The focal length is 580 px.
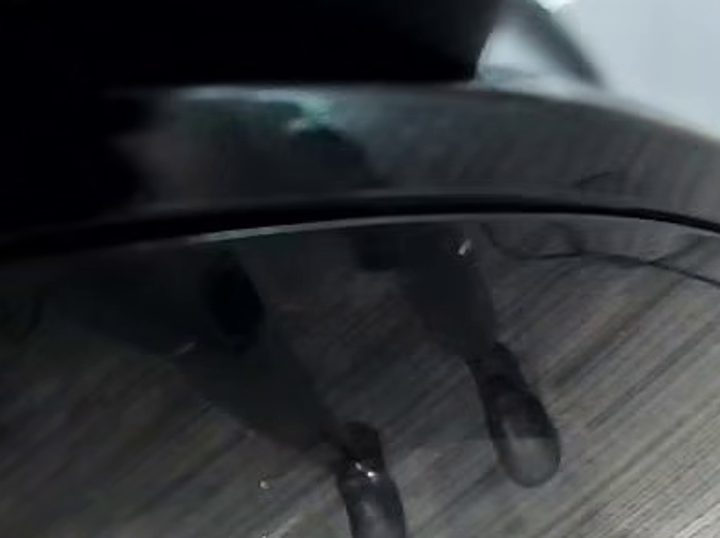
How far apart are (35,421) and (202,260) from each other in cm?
12.2

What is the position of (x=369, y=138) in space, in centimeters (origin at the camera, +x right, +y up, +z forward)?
(0.1, 1.5, 6.7)

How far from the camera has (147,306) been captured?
7.7 cm

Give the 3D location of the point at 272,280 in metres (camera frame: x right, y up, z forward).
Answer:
(-0.012, -0.002, 0.081)

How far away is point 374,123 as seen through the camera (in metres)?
0.07

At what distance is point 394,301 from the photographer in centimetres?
9.1

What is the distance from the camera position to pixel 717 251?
0.11 meters

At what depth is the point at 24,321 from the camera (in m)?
0.07

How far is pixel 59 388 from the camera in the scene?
10.7cm

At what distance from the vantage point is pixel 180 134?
63 mm

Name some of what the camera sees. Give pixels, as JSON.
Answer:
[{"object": "door glass", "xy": [370, 434]}]

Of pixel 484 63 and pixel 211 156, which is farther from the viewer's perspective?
pixel 484 63

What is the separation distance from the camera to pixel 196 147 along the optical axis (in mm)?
64

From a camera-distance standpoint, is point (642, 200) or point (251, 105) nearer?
point (251, 105)

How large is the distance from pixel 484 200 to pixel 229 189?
0.114 feet

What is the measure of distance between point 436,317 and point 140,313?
12.1 cm

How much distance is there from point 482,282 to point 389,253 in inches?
0.80

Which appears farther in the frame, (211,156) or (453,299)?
(453,299)
